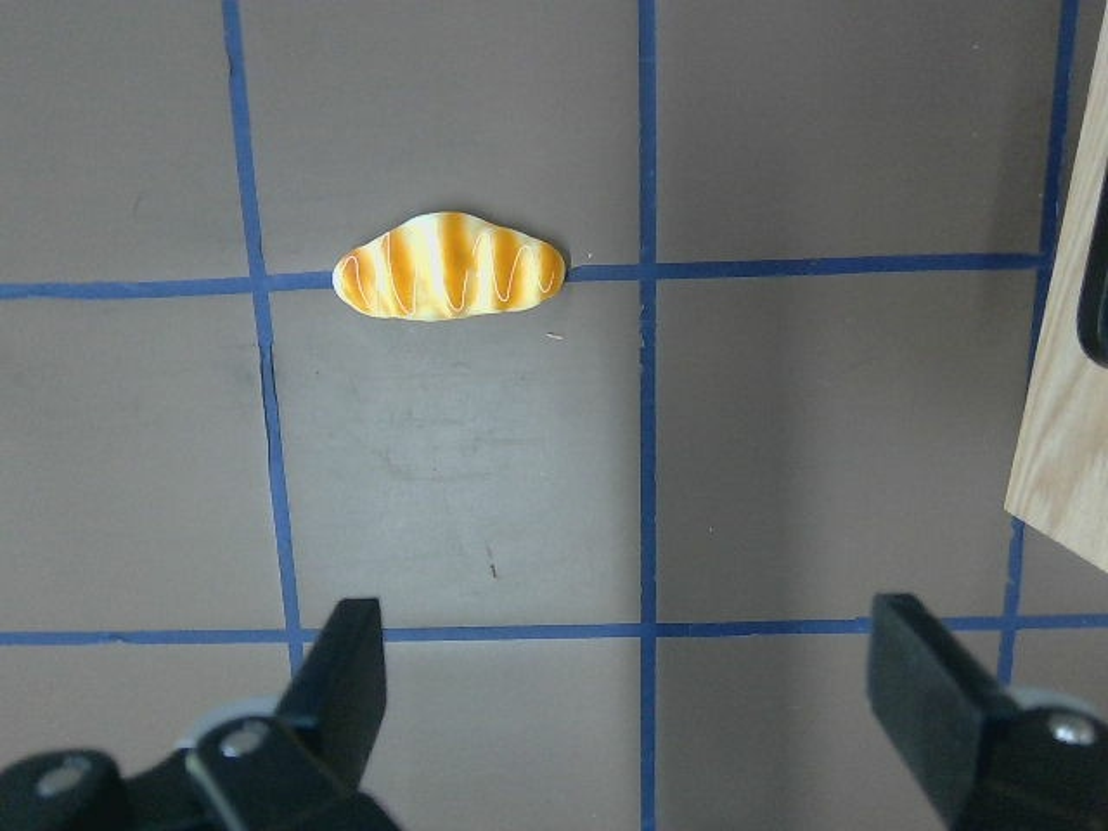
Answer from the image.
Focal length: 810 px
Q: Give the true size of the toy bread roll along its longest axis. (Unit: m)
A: 0.133
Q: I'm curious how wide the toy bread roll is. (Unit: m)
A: 0.062
